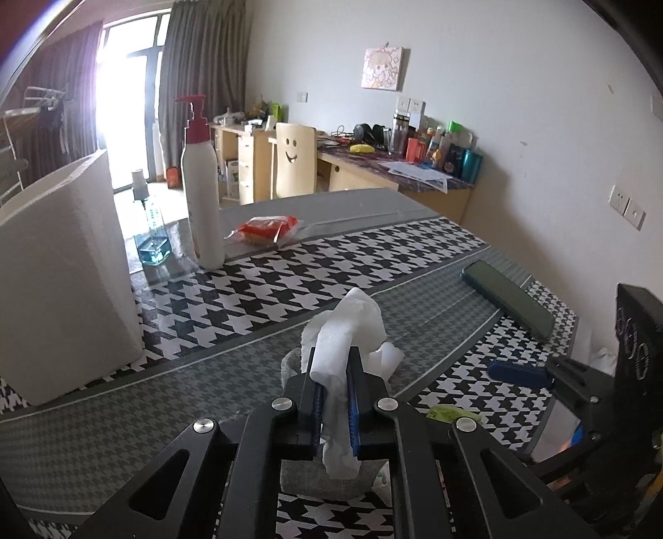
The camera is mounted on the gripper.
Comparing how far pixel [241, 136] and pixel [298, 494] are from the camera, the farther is pixel [241, 136].
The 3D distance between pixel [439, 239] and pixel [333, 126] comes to 160.3 cm.
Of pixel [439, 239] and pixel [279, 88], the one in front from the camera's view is pixel [439, 239].
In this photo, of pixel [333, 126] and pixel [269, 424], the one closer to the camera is pixel [269, 424].
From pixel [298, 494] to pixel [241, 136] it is 204.4 cm.
